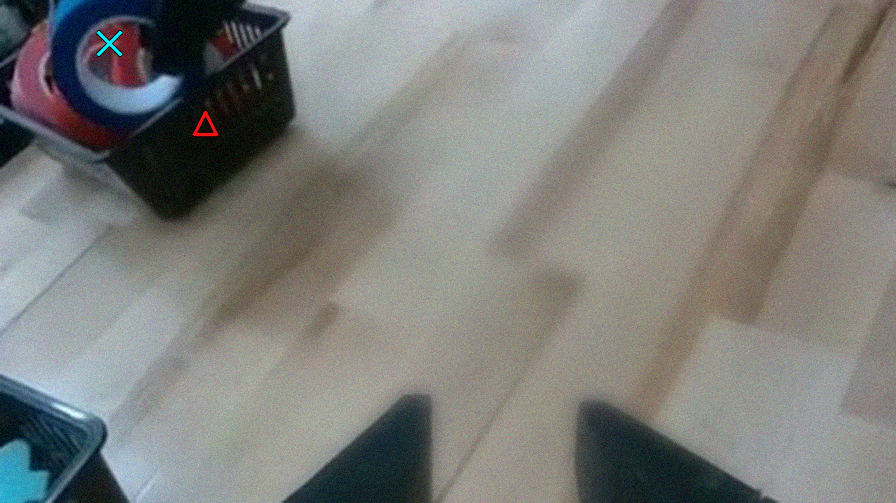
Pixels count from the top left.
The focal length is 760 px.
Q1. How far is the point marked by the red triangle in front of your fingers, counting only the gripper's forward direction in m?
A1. approximately 0.253 meters

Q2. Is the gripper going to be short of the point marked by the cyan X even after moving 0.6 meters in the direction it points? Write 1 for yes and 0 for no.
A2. 0

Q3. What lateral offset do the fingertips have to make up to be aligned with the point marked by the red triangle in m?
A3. 0.115 meters to the left

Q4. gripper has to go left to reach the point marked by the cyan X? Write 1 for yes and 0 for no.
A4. 1

